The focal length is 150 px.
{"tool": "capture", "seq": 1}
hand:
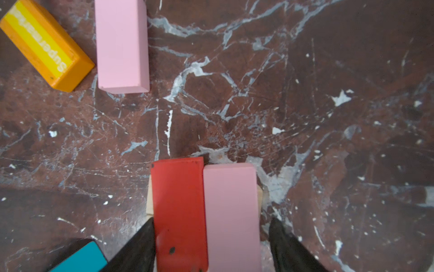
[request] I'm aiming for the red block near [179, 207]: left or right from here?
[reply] Confirmed: left.
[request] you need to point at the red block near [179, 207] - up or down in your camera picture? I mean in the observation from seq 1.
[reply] I'd say up.
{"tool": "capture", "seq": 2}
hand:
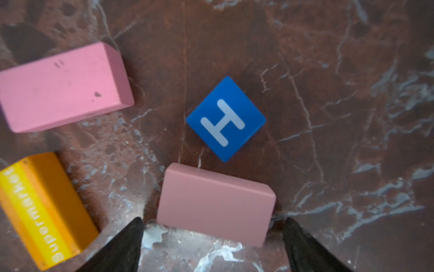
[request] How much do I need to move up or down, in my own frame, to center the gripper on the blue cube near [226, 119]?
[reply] The blue cube near [226, 119] is 6.0 centimetres up.
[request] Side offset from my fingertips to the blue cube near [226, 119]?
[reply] Should be 0.9 centimetres right.
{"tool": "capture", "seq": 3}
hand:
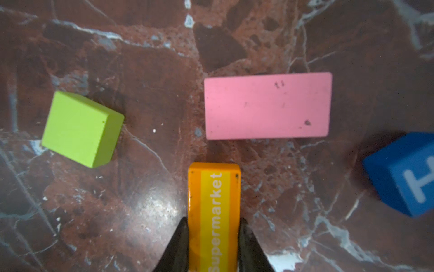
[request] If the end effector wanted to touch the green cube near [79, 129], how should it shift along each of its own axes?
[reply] It's 6.9 centimetres left, 5.4 centimetres up and 1.4 centimetres forward.
